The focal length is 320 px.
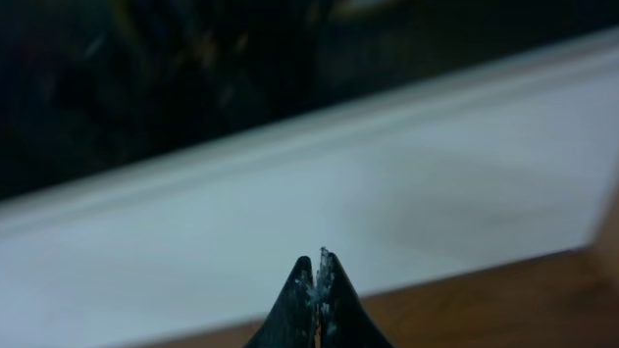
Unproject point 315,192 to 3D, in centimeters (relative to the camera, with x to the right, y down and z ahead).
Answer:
(0.8, 2.7, 46.4)

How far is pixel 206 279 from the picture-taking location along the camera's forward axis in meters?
0.57

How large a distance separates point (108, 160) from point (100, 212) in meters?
0.08

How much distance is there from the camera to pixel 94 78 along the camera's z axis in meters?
0.42

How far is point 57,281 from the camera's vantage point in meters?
0.55

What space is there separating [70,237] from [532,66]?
0.69 meters

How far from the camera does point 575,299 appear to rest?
1.712 ft

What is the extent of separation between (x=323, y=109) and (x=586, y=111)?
0.34m

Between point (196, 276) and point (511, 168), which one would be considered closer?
point (511, 168)

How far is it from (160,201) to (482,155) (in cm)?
46.2

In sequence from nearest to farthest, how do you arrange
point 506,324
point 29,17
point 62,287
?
point 29,17
point 506,324
point 62,287

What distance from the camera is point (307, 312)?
64 mm

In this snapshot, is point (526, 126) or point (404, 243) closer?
point (526, 126)

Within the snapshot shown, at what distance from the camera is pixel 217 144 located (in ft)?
1.43

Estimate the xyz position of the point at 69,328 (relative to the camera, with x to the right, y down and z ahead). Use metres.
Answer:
(-0.488, 0.314, 0.638)

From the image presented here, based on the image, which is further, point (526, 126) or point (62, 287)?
point (62, 287)

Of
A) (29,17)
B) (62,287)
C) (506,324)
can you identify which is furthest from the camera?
(62,287)

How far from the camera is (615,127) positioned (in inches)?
17.05

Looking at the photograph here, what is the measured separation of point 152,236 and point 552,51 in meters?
0.61

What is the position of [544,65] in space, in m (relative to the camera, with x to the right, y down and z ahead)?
(0.290, -0.134, 0.390)

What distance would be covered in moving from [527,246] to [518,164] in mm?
213

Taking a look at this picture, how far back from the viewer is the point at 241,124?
0.46 metres

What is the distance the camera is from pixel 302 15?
396 mm
